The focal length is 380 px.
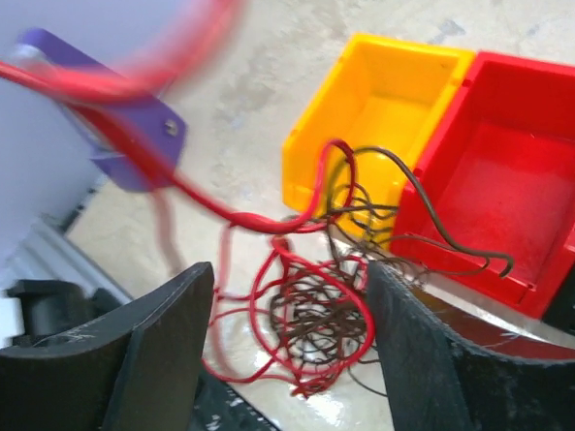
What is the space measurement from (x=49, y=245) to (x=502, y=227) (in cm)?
57.6

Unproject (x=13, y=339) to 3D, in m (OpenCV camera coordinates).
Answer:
(-0.202, 0.091, 0.277)

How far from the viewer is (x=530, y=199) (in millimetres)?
327

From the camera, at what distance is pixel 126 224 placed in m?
0.511

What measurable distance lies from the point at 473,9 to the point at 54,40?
45.2 cm

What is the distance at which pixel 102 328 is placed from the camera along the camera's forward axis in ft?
0.269

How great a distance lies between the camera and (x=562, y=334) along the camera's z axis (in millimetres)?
282

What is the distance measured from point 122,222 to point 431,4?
0.480m

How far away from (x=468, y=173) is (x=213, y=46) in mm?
430

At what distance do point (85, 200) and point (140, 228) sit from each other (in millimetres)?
154

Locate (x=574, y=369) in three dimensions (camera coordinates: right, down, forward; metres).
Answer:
(0.034, 0.018, 0.043)

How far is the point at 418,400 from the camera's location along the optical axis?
0.289ft

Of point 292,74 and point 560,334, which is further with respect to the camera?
point 292,74

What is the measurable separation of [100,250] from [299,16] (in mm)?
424

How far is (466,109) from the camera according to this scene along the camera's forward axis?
1.057ft

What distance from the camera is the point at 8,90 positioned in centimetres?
48.6

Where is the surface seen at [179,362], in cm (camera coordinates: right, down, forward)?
(-3.0, 4.1, 10.6)

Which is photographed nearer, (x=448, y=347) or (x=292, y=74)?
(x=448, y=347)

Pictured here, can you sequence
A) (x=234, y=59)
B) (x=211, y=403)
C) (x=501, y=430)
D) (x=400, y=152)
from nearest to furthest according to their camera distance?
1. (x=501, y=430)
2. (x=211, y=403)
3. (x=400, y=152)
4. (x=234, y=59)

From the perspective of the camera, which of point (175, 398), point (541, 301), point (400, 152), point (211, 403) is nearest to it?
point (175, 398)

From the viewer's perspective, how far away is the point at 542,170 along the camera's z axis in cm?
33.2

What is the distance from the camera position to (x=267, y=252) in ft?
1.347
